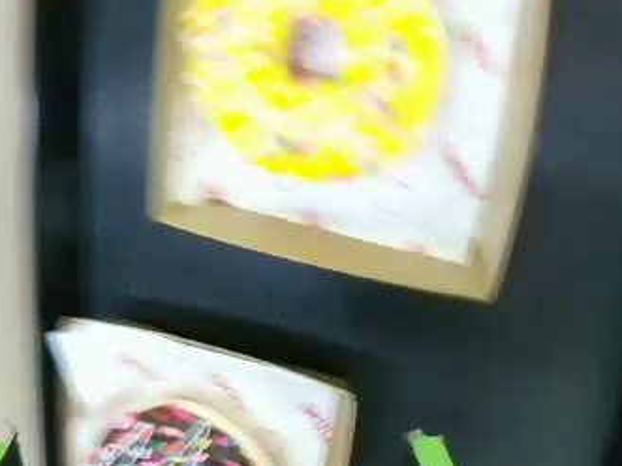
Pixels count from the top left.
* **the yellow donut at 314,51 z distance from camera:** 9 inches.
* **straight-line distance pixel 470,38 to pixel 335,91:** 2 inches.
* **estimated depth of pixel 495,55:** 10 inches.
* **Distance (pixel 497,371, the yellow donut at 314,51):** 6 inches.
